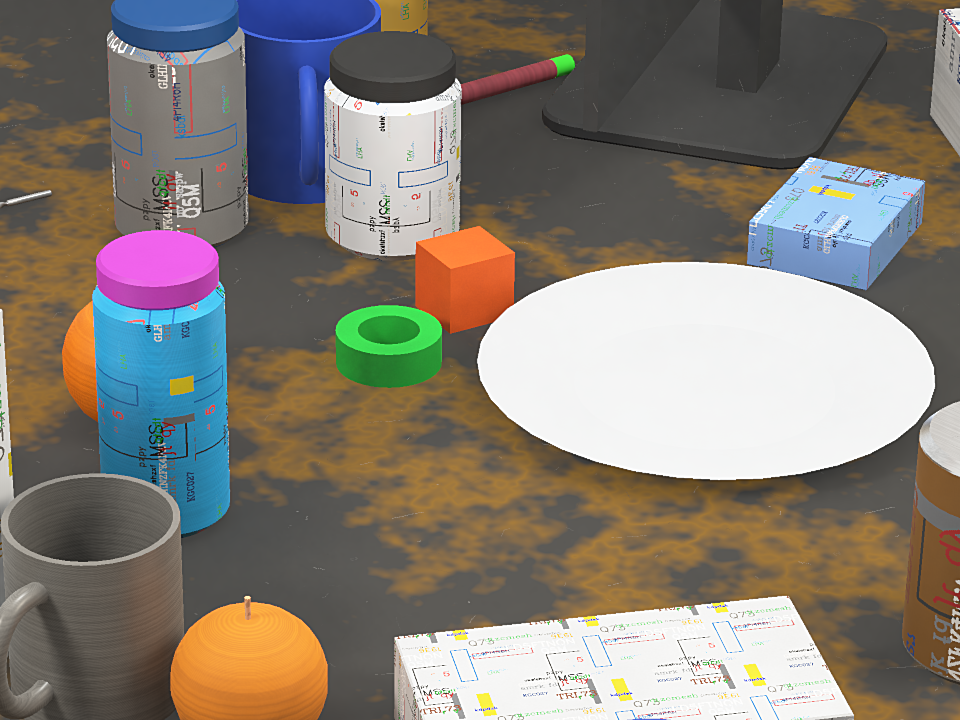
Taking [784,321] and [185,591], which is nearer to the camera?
[185,591]

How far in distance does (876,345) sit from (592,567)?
25.1 centimetres

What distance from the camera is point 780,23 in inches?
79.35

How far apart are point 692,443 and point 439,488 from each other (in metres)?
0.130

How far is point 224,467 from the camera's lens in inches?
60.64

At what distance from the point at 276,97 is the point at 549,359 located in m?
0.256

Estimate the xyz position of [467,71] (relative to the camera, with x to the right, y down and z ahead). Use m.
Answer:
(-0.008, -0.178, 2.032)

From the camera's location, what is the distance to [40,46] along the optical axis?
2058mm

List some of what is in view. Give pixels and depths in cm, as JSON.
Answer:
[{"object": "jar", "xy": [178, 117], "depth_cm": 176.1}, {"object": "monitor", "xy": [715, 79], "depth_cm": 200.2}]

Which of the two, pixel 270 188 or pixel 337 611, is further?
pixel 270 188

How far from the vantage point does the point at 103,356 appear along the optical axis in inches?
59.14

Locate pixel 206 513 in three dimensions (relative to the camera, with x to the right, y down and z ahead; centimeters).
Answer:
(-12.8, 7.2, 153.7)

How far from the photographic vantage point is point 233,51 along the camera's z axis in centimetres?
176.3

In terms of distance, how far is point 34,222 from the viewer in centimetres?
183.7

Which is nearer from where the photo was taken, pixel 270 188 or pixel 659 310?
pixel 659 310

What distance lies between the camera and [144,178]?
5.846 ft

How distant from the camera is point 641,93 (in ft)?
6.501

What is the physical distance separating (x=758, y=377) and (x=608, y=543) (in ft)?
0.582
